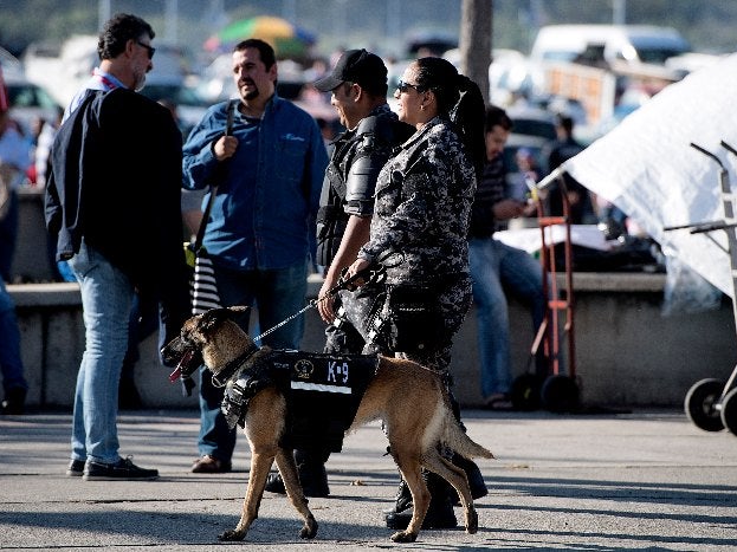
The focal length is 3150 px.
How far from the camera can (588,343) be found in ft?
73.0

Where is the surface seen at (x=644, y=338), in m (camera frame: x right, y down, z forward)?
(1.96, 0.44, 22.33)

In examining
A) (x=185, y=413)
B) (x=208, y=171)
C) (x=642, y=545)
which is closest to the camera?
(x=642, y=545)

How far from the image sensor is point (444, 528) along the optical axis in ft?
42.8

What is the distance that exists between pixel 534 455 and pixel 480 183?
4.17 m

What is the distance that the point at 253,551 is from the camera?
1195cm

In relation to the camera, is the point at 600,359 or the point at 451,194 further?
the point at 600,359

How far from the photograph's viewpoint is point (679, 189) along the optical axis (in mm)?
19204

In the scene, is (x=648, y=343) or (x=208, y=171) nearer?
(x=208, y=171)

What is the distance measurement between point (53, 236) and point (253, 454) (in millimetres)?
3912

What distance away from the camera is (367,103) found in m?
14.0

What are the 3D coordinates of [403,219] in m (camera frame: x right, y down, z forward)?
(0.14, -0.22, 12.36)

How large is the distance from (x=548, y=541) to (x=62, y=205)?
368 centimetres

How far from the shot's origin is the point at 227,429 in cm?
1589

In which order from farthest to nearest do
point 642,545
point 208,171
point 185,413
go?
point 185,413
point 208,171
point 642,545

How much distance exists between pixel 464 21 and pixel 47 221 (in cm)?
913

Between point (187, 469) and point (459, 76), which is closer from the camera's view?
point (459, 76)

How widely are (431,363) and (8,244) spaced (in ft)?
54.2

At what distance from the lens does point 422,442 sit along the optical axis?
1235 cm

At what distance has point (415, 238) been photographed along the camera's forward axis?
12.4 meters

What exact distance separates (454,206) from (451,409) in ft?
2.68

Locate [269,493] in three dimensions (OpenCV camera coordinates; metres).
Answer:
(-0.47, 1.02, 14.80)

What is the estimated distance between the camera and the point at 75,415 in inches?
601
